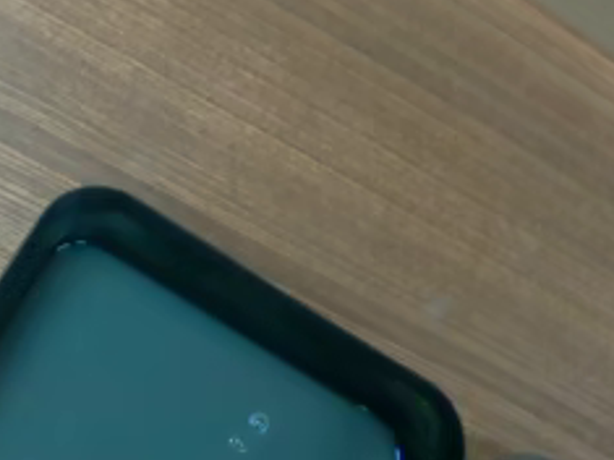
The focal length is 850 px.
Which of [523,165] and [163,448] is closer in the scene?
[163,448]

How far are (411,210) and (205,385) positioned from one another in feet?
0.47

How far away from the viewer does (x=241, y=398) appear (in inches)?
13.45

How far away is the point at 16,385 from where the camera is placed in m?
0.31

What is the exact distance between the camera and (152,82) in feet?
1.27

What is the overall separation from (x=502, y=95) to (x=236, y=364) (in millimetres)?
225

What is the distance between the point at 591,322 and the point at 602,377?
0.091ft

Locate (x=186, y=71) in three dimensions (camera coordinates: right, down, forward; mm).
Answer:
(-57, -74, 396)

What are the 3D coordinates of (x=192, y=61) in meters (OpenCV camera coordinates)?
(-0.055, -0.079, 0.400)

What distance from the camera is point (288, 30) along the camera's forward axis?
1.415 feet

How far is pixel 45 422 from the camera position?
30.6cm

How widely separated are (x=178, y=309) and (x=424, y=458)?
0.385 feet

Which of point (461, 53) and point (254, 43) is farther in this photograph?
point (461, 53)

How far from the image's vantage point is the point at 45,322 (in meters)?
0.32

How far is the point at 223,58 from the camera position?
40.8 centimetres

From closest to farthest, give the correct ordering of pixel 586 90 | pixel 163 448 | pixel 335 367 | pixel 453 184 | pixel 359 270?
1. pixel 163 448
2. pixel 335 367
3. pixel 359 270
4. pixel 453 184
5. pixel 586 90

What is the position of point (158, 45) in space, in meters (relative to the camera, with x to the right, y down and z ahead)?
(-0.071, -0.086, 0.396)

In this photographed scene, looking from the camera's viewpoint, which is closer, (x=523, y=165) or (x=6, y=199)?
(x=6, y=199)

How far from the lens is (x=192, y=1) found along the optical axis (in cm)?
41.4

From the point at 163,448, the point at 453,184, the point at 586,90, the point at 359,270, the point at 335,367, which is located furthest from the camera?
the point at 586,90

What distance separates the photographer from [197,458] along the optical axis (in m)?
0.33

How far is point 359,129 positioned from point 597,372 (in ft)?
0.54

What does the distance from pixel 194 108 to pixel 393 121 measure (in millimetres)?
105
